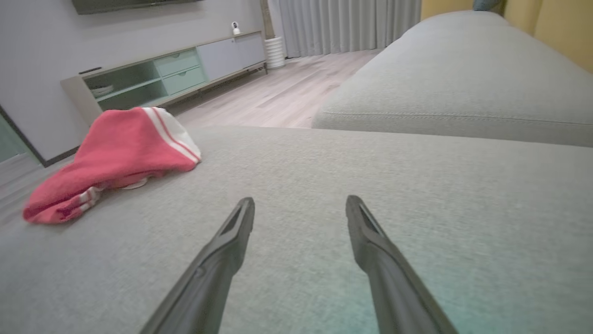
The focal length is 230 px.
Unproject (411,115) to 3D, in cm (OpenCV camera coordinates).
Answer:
(21.3, -13.0, 42.2)

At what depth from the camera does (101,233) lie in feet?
0.72

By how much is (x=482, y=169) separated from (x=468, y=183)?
30mm

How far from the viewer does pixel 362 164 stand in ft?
0.73

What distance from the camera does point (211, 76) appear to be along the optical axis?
231.7 centimetres

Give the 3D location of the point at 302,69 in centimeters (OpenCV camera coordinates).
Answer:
(7.2, -142.6, 279.9)

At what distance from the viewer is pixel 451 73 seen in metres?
0.46

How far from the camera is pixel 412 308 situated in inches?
2.37

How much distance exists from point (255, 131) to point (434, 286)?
0.33 metres

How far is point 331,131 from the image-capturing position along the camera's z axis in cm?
32.4

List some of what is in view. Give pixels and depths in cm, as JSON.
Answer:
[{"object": "low cabinet", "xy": [176, 73], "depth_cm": 200.8}, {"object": "garment", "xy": [116, 157], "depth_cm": 26.5}]

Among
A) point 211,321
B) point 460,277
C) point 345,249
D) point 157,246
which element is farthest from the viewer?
point 157,246

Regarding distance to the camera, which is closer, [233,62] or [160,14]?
[160,14]

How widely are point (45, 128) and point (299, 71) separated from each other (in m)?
2.39

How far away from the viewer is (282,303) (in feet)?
0.41

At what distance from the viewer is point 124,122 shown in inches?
10.63

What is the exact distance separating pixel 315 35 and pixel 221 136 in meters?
3.81

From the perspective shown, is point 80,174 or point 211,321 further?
point 80,174
